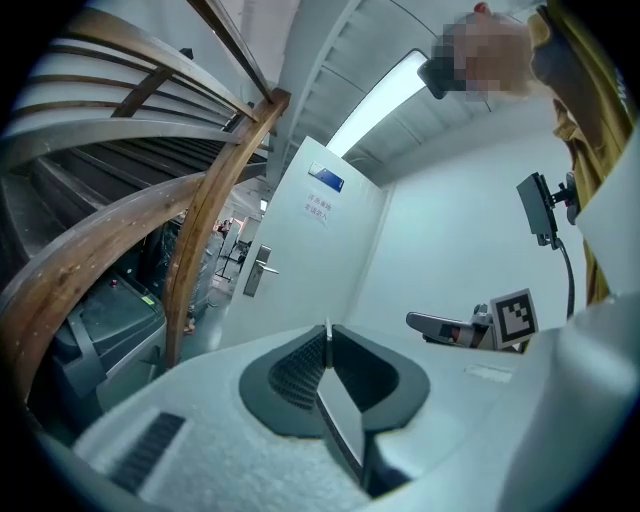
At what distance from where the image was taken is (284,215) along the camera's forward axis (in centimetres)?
93.8

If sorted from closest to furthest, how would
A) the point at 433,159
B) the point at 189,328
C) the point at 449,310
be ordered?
the point at 449,310, the point at 433,159, the point at 189,328

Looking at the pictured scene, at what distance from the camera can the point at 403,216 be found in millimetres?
1042

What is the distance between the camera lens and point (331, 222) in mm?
1079

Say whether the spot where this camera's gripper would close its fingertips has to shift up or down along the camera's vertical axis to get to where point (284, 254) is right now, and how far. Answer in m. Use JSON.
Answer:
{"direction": "up", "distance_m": 0.053}

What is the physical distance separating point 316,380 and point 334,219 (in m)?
1.063

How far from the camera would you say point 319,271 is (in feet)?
3.505

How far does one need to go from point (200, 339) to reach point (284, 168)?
2.528 metres

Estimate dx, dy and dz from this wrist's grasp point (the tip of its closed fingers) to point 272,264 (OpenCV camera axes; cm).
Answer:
(-32.2, 1.1, 82.2)

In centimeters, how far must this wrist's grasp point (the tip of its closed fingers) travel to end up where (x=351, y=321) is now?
112.7

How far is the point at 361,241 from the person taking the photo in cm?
120.0

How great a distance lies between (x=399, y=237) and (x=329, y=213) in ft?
1.762

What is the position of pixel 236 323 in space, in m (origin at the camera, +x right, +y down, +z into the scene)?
(-0.556, 0.452, 0.858)

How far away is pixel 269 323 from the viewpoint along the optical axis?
3.105 feet

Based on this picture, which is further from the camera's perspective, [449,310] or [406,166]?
[406,166]

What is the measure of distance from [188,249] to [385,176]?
179.7 centimetres

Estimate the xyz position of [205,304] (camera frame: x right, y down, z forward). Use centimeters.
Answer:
(-146.3, 63.2, 157.4)

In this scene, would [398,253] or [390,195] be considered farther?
[390,195]

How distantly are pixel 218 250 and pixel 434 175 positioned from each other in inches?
83.51

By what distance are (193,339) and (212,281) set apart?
687 millimetres

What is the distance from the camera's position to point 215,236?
1365 millimetres

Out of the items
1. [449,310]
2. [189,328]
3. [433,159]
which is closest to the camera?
[449,310]

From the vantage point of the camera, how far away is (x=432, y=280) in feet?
2.315

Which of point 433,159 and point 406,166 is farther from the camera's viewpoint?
point 406,166

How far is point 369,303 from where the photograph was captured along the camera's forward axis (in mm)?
1034

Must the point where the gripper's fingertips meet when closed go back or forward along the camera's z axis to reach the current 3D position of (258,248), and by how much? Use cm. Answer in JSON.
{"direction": "forward", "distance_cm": 77.9}

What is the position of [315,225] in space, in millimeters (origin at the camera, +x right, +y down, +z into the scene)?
(-43, -201, 1031)
